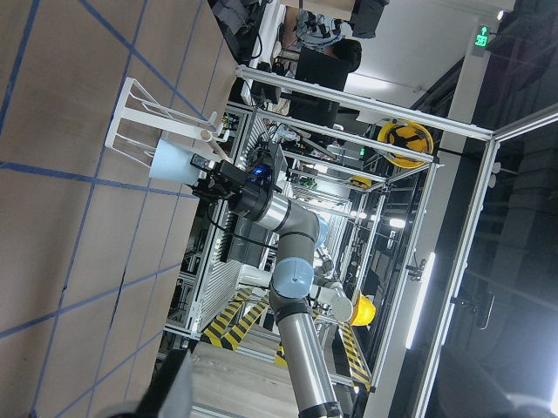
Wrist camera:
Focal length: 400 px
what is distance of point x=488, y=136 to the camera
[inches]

Roughly 53.9 in

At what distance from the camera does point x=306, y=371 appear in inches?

Roughly 30.0 in

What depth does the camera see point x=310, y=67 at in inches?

Roughly 97.3 in

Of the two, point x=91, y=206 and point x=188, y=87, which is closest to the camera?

Point x=91, y=206

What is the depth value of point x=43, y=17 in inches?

Roughly 19.2 in

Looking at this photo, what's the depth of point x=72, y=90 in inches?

Roughly 23.0 in

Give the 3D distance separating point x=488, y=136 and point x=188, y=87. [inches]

Roughly 39.4 in

